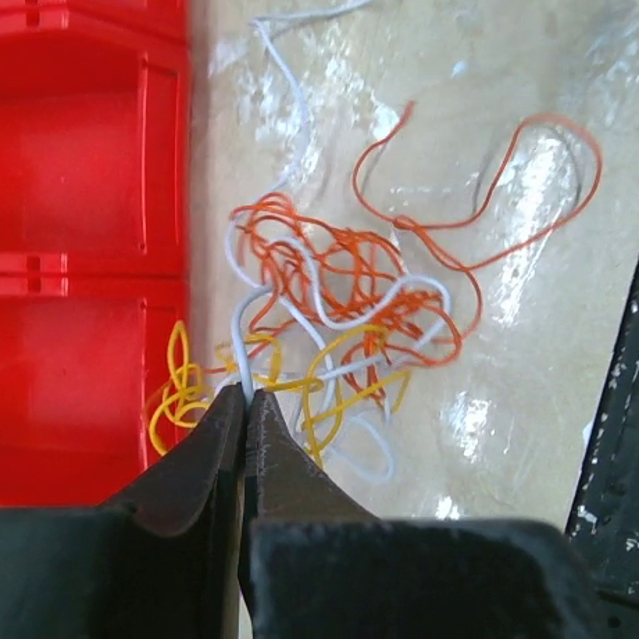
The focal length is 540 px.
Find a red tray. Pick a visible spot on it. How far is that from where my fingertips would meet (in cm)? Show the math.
Where the fingertips would meet: pixel (248, 399), depth ≈ 14.8 cm
Red tray: pixel (14, 142), depth ≈ 33.5 cm
Ahead = object depth - fingertip depth = 33.5 - 14.8 = 18.7 cm
Right of the fingertips ≈ -15.6 cm
Down from the fingertips ≈ -12.9 cm
Straight-line distance = sqrt(ahead^2 + right^2 + down^2) = sqrt(18.7^2 + (-15.6)^2 + (-12.9)^2) = 27.6 cm
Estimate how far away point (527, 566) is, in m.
0.031
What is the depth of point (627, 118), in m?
0.272
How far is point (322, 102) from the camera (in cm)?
30.0
